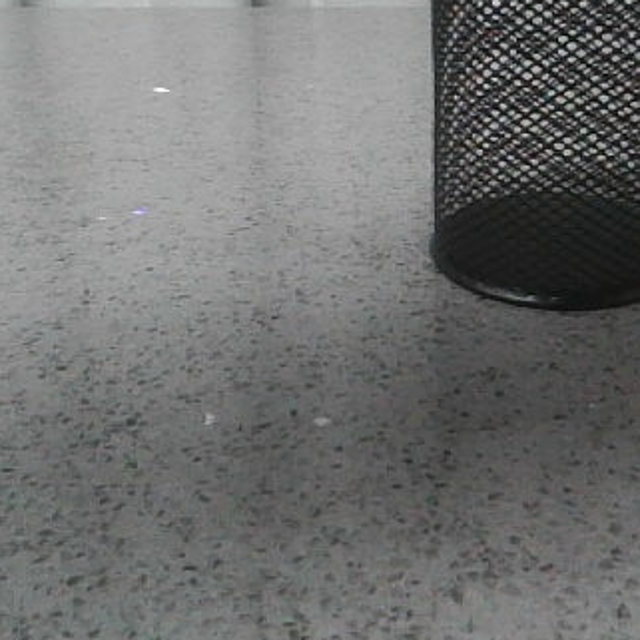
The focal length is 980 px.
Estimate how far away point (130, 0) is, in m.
0.707
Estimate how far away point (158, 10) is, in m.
0.674
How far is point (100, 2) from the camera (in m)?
0.705
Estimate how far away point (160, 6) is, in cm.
67.2
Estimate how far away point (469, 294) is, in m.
0.290
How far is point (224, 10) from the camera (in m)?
0.672
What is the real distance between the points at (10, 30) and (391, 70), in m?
0.265
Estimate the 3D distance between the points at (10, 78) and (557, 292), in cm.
55.1
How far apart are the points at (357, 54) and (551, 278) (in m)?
0.441
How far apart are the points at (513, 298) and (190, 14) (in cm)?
46.6
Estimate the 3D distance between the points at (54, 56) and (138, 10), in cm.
7.6
